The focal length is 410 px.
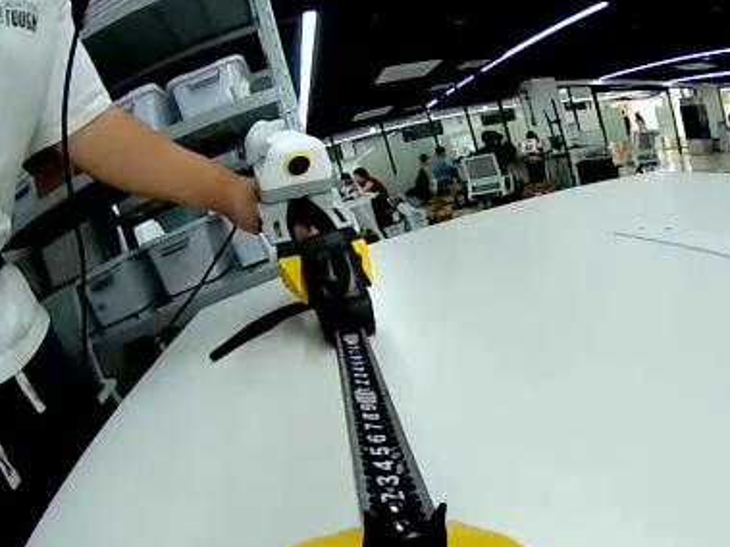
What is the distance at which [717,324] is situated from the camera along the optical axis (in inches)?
6.48

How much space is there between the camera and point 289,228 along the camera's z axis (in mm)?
389

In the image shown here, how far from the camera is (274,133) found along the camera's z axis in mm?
413

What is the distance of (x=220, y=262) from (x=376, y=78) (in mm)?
4534

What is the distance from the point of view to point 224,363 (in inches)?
14.63

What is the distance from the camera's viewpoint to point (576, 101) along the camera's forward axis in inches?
198.92

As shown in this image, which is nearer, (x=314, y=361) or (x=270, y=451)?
(x=270, y=451)

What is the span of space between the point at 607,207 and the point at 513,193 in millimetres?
4342

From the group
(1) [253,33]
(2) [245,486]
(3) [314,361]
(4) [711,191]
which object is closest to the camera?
(2) [245,486]

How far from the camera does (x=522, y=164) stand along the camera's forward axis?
15.963ft

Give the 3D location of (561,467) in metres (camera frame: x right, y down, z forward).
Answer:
(0.071, 0.069, 0.123)

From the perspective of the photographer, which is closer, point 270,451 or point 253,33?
point 270,451

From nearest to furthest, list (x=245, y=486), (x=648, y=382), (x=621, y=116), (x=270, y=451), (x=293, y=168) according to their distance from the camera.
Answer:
(x=648, y=382), (x=245, y=486), (x=270, y=451), (x=293, y=168), (x=621, y=116)

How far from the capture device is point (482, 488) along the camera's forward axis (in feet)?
0.419

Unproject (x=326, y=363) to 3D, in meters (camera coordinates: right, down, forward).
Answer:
(-0.029, 0.065, 0.291)

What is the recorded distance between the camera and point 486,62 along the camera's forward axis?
5027mm

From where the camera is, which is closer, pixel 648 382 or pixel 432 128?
pixel 648 382

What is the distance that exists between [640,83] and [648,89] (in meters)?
0.147

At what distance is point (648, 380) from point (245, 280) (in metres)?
1.244

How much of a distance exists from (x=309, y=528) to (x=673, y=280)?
286 mm

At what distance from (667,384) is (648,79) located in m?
6.738

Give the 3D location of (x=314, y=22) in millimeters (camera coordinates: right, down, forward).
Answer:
(-479, -2181, 3023)

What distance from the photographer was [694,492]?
0.276 ft
